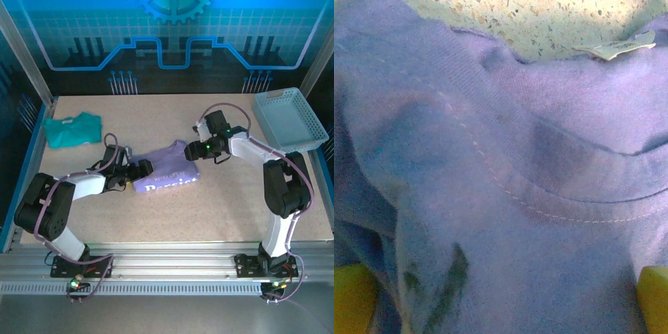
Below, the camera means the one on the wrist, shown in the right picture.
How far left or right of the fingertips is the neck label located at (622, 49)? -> right by 46 millimetres
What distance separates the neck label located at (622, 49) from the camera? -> 112 millimetres
